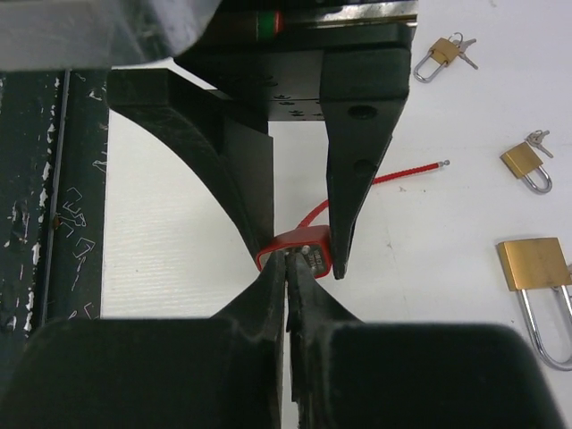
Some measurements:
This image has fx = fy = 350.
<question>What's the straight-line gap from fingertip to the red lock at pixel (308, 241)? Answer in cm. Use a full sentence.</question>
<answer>The separation between the fingertips and the red lock at pixel (308, 241) measures 1.6 cm.</answer>
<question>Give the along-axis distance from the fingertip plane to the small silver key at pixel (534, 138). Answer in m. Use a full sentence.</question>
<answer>The along-axis distance from the fingertips to the small silver key at pixel (534, 138) works out to 0.244 m.</answer>
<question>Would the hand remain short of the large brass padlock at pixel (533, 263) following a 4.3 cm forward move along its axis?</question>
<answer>yes</answer>
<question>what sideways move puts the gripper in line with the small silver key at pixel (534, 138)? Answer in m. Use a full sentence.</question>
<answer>Lining my fingers up with the small silver key at pixel (534, 138) takes a sideways move of 0.282 m right.</answer>
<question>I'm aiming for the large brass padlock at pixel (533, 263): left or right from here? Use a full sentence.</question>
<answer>Measured against the claw, the large brass padlock at pixel (533, 263) lies right.</answer>
